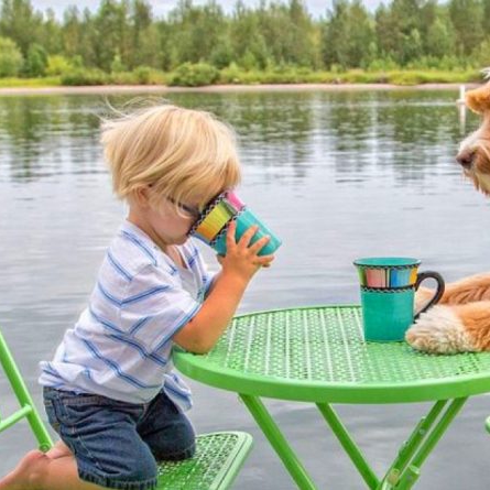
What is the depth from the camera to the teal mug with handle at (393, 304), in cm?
273.8
